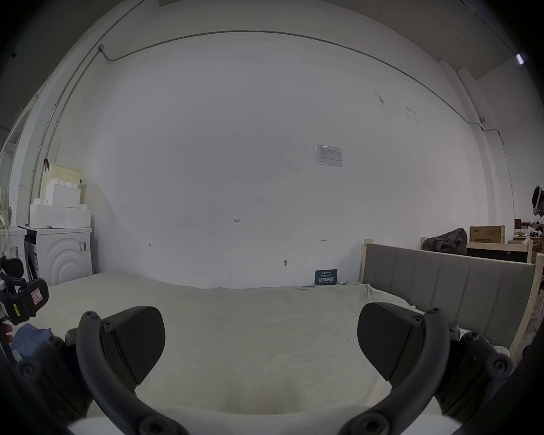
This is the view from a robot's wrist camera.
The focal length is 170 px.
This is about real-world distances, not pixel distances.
Prompt: Give me the direct distance from the spot at pixel column 219, row 138 to the spot at pixel column 124, row 221.
Response: roughly 99.4 cm

Prompt: How far away does the spot at pixel column 290, row 240 sit from the point where this was shot?
Response: roughly 118.8 cm

Prompt: Work out how far the spot at pixel column 250, row 112 is from the camera's viewpoint.
Response: roughly 119.9 cm

Prompt: I'd like the distance from the camera to the spot at pixel column 219, row 138.
Response: roughly 116.4 cm

Prompt: distance from camera to the spot at pixel column 323, row 280?
Response: roughly 119.8 cm

Prompt: depth of the spot at pixel column 133, row 160
Response: roughly 107.9 cm

Prompt: Please report the distance between the lens and the spot at pixel column 278, row 132.
Response: roughly 121.6 cm

Prompt: Are the camera and the spot at pixel column 124, row 221 less than 200 cm apart?
Response: yep

